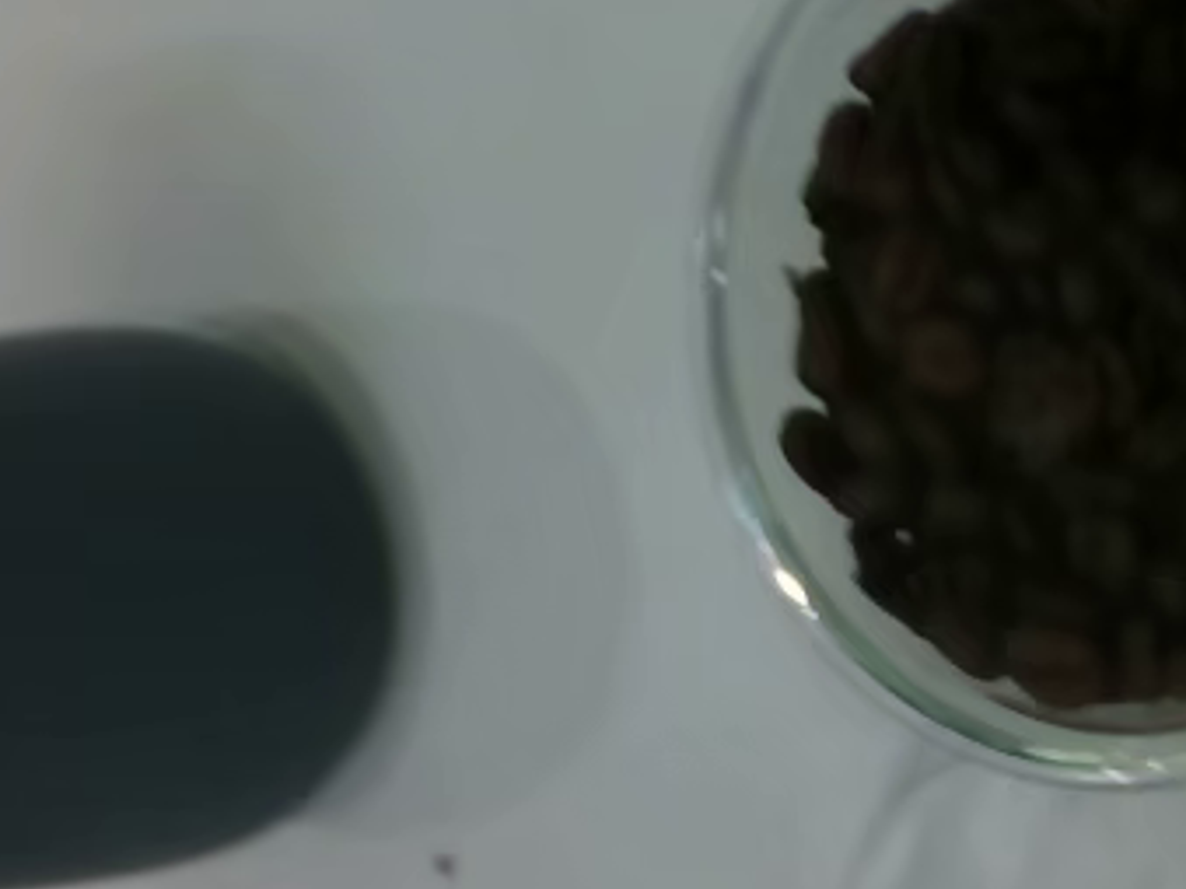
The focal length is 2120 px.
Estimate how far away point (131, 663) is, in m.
0.320
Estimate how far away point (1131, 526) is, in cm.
19.6
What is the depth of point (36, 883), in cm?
33.9
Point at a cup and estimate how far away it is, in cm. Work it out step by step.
Pixel: (36, 600)
Edges: (5, 341), (68, 880)
Apparent size = √((68 − 5)² + (880 − 341)²) = 543 px
Real size ≈ 8.6 cm
Depth = focal length × real size / apparent size = 2120 × 8.6 / 543 = 33.6 cm
